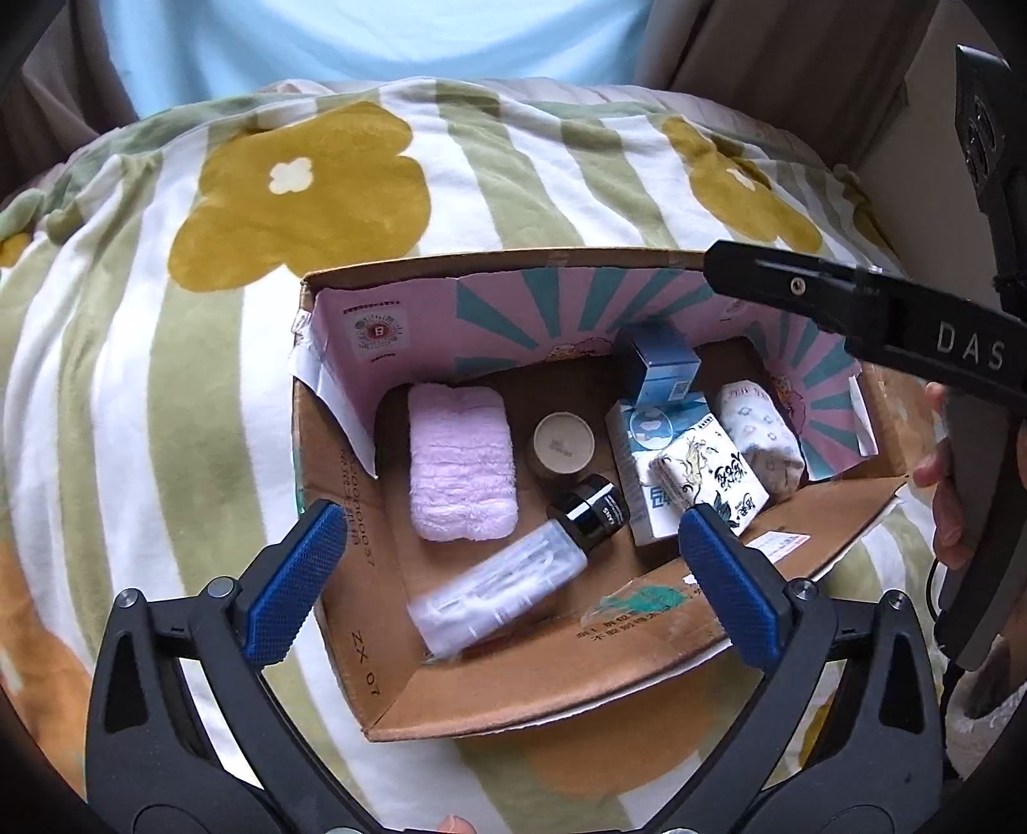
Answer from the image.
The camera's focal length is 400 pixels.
1. What is the longest measurement of the pink towel in meters? No need to be exact. Tell me briefly.
The longest side of the pink towel is approximately 0.08 meters.
2. Before I do anything, I need to know how wide the pink towel is. Report lengths in meters. No need to be exact. Tell me briefly.
A gripper closing on the pink towel needs an opening of about 0.05 meters.
